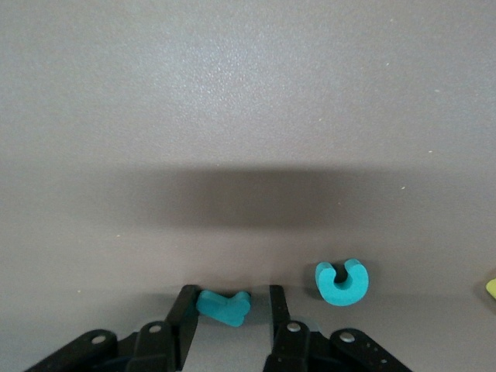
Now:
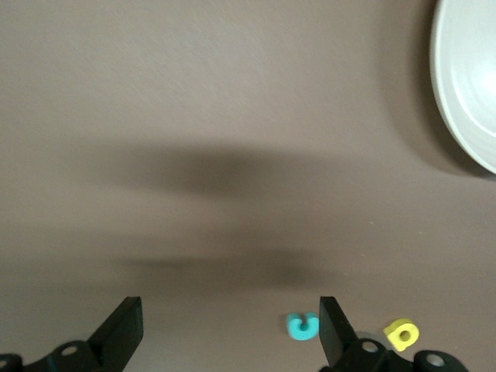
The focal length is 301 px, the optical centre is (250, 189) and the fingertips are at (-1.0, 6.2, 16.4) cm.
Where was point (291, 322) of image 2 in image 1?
[322, 276]
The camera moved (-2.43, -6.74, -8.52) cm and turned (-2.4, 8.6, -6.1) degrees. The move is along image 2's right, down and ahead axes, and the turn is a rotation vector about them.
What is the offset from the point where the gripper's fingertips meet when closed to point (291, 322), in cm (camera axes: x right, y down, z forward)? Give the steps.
Match in image 1: (322, 276)
Lens distortion: small
Corrected for the turn = (322, 276) rotated by (2.4, -8.6, 6.1) degrees = (267, 265)
Parallax in y = 265 − 322 = -57 px
Pixels from centre = 265 − 189 = 76 px
Depth = (focal length × move down − pixels from centre × move ahead) ÷ parallax = (301 × (-6.74) − 76 × (-8.52)) ÷ (-57) = (-2028.74 − (-647.52)) ÷ (-57) = -1381.22 ÷ (-57) = 24.2 cm
Right of the camera = (x − centre x) × depth ÷ focal length = (291 − 250) × 24.2 ÷ 301 = 3.3 cm
Down from the camera = (y − centre y) × depth ÷ focal length = (322 − 189) × 24.2 ÷ 301 = 10.7 cm
Offset = (right, down, depth) − fingertips = (3.3, 10.7, 24.2) − (-1.0, 6.2, 16.4) = (4.3, 4.5, 7.8) cm
Between the fingers? no
